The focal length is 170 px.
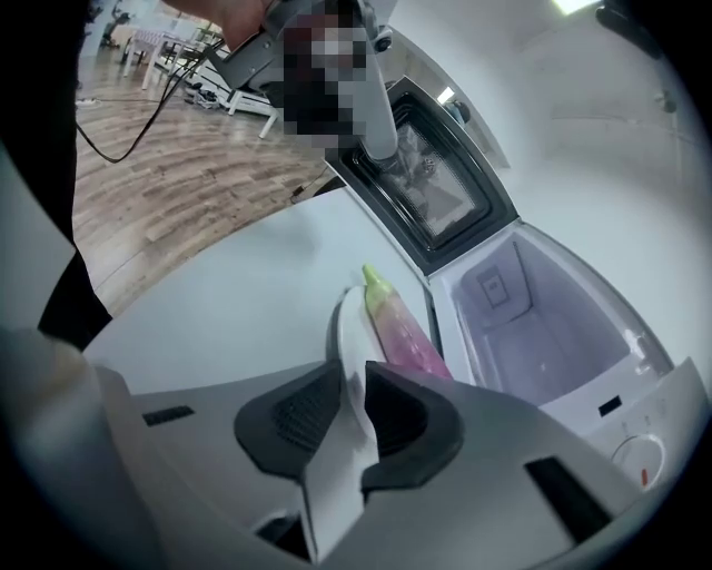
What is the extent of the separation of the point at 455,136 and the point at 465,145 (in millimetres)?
24

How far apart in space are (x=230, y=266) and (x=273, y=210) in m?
1.52

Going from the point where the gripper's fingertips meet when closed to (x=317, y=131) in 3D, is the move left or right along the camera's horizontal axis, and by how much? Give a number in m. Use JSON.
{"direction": "left", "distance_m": 0.026}

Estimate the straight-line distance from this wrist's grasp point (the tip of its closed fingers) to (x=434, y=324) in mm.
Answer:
254

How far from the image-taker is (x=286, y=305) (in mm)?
121

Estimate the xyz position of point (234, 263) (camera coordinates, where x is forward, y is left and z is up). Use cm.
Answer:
(10.6, 8.6, 1.3)

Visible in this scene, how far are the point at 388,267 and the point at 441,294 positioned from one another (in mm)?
127

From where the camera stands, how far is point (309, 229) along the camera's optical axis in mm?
188

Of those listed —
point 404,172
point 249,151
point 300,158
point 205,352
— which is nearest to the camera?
point 205,352

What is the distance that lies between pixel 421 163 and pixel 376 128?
24.4 centimetres

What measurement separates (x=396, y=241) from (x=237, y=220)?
117.6 cm

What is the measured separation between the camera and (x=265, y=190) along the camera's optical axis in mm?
1392

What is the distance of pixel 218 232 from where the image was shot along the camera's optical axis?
0.87 meters

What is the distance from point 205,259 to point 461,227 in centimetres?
39.6

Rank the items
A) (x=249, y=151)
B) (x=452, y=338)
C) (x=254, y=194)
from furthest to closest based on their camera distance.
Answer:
(x=249, y=151) → (x=254, y=194) → (x=452, y=338)

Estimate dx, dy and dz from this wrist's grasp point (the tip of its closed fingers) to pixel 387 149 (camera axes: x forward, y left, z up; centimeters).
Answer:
(0.3, -3.3, 15.4)

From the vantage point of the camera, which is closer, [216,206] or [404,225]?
[404,225]

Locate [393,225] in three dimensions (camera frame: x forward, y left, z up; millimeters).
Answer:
(342, -84, 118)

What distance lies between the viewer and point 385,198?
1.065 ft

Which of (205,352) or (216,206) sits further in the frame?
(216,206)

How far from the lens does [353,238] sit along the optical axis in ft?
0.82

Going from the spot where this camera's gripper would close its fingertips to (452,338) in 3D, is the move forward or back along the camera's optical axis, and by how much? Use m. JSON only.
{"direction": "forward", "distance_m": 0.124}

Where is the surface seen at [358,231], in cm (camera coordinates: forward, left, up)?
(27.8, -0.8, 8.5)

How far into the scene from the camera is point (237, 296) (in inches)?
3.84

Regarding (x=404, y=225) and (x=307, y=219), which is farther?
(x=404, y=225)

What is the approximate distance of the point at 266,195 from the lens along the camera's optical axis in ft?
4.51

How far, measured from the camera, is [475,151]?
0.718ft
